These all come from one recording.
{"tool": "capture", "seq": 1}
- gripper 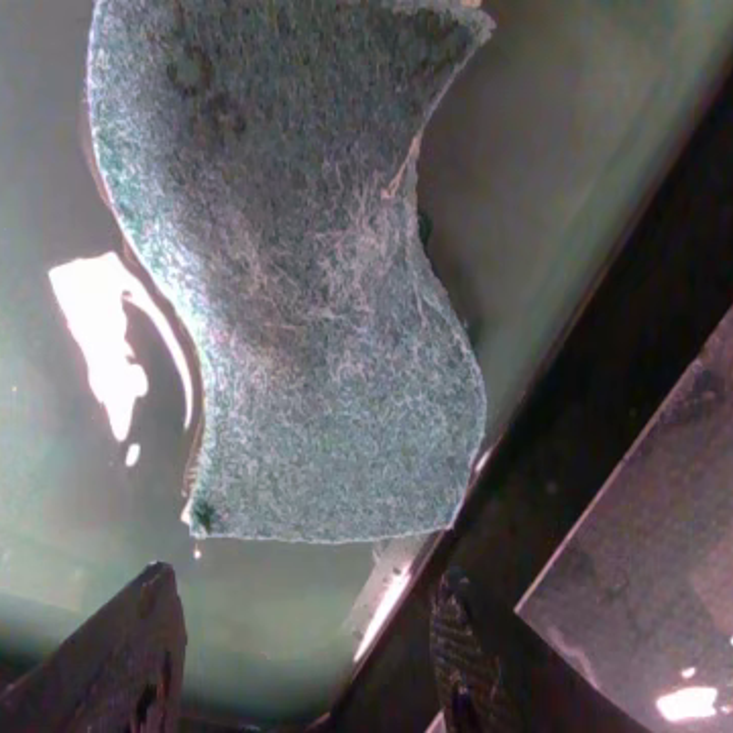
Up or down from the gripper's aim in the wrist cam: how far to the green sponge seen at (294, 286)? 0.029 meters up
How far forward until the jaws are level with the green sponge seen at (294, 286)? About 0.052 meters
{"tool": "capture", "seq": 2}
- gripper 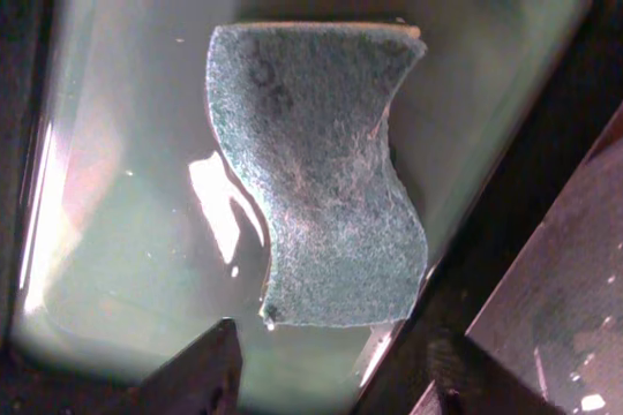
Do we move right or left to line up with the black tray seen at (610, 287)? Right
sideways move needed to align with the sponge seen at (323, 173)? 0.004 meters left
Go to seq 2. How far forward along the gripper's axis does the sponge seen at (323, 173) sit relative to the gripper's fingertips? About 0.053 meters
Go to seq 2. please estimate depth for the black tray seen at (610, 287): About 0.202 meters
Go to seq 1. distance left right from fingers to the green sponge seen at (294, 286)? 0.002 meters left
